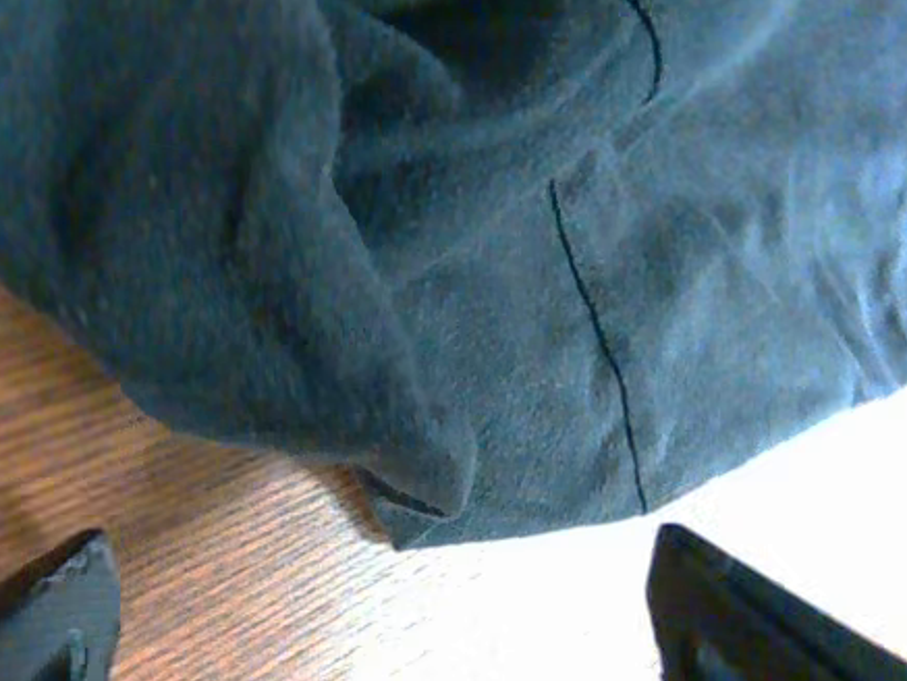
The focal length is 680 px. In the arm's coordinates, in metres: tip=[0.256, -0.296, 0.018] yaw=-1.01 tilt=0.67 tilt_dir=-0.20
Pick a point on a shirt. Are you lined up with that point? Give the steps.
Shirt: pixel (438, 495)
Spot straight below the gripper: (300, 511)
Gap right in the picture ≈ 0.012 m
Gap up in the picture ≈ 0.008 m
Picture right, in the arm's axes = (cos(yaw), sin(yaw)) = (cos(-1.01), sin(-1.01)) = (0.532, -0.847)
Picture up, in the arm's axes = (-sin(yaw), cos(yaw)) = (0.847, 0.532)
Move = gap right × picture right + gap up × picture up = 0.012 × (0.532, -0.847) + 0.008 × (0.847, 0.532) = (0.013, -0.006) m
Goal = tip + move = (0.256, -0.296) + (0.013, -0.006) = (0.269, -0.302) m
Distance to move = √(0.013² + (-0.006)²) = 0.014 m
Lined up (within 0.02 m)? 0.014 < 0.02, so yes
